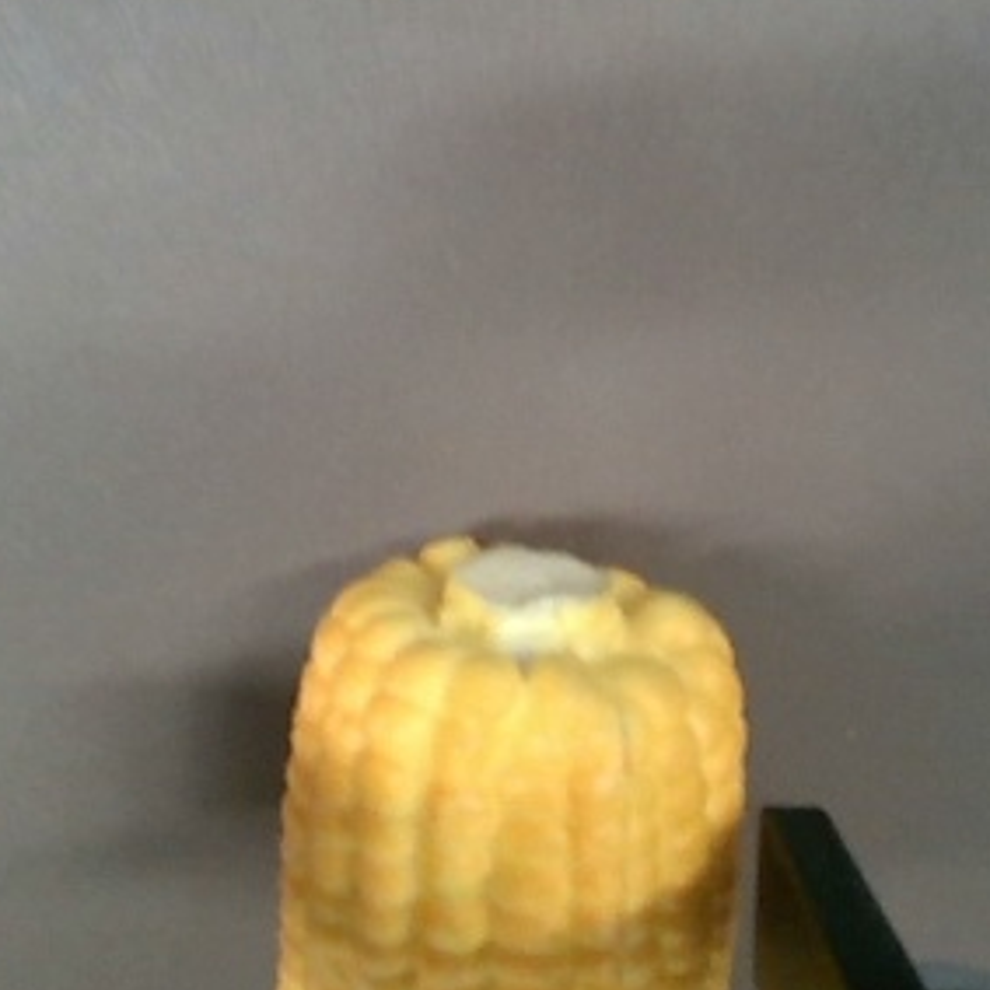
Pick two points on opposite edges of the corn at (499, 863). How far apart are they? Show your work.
Real size ≈ 4.8 cm
Endpoints: (285, 854), (736, 875)
Size in pixels = √((736 − 285)² + (875 − 854)²) = 451 px
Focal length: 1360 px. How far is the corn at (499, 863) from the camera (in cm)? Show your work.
Depth = focal length × real size ÷ size in pixels = 1360 × 4.8 ÷ 451 = 14.5 cm
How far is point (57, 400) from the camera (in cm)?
17.4
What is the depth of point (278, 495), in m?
0.17
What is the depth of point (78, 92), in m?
0.17
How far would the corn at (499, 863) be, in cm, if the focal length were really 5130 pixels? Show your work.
Depth = focal length × real size ÷ size in pixels = 5130 × 4.8 ÷ 451 = 54.6 cm
